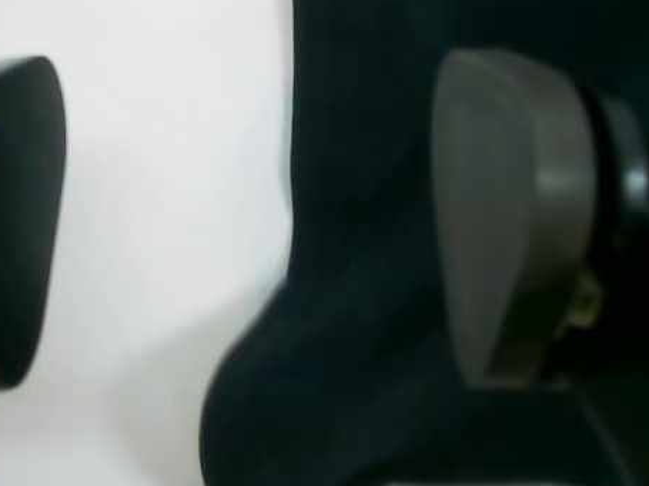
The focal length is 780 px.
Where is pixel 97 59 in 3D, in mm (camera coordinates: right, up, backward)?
(-84, 68, -275)

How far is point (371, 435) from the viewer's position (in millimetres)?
253

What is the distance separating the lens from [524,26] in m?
0.22

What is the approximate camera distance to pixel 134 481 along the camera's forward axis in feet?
1.00

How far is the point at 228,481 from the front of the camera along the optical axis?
0.28 meters

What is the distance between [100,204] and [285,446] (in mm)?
110

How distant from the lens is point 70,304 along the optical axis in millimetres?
301

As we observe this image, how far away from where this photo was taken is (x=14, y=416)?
324 millimetres

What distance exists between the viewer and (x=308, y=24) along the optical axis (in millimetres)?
240

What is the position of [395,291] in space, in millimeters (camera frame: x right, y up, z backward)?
(21, -14, -243)

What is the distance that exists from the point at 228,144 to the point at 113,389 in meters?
0.11

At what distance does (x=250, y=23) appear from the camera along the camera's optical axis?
0.819 feet

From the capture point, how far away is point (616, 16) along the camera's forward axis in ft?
0.68

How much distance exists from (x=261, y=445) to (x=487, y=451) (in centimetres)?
7.5

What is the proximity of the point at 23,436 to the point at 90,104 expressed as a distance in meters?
0.14

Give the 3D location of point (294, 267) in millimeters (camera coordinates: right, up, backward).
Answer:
(-10, -7, -257)

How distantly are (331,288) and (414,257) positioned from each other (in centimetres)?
2.9
